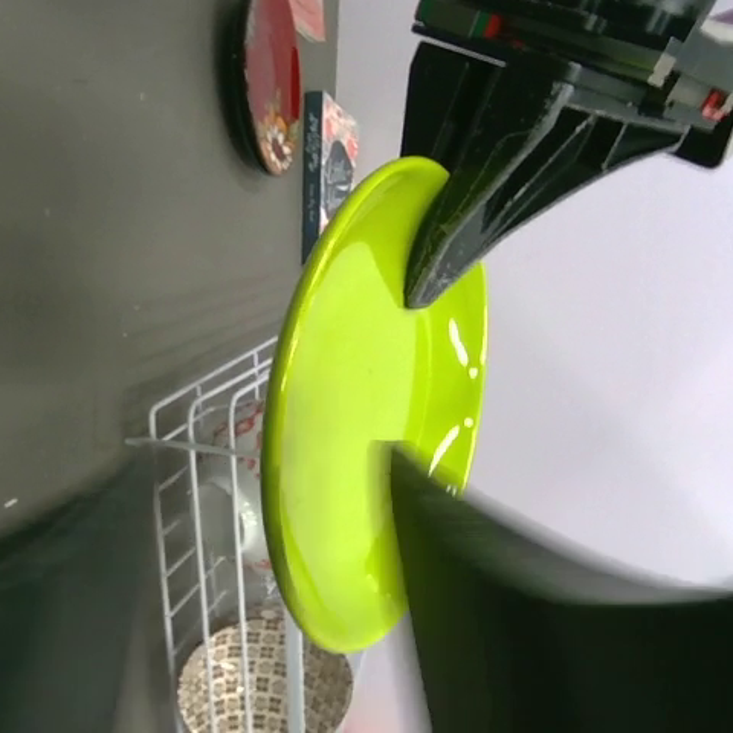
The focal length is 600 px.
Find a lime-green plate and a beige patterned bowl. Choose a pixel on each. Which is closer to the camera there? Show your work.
Lime-green plate: at (370, 370), depth ≈ 20.6 cm
Beige patterned bowl: at (326, 671), depth ≈ 39.3 cm
Depths: 20.6 < 39.3
Closer: lime-green plate
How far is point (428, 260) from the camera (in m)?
0.20
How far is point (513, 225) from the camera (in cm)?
20.8
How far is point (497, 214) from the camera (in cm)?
19.7
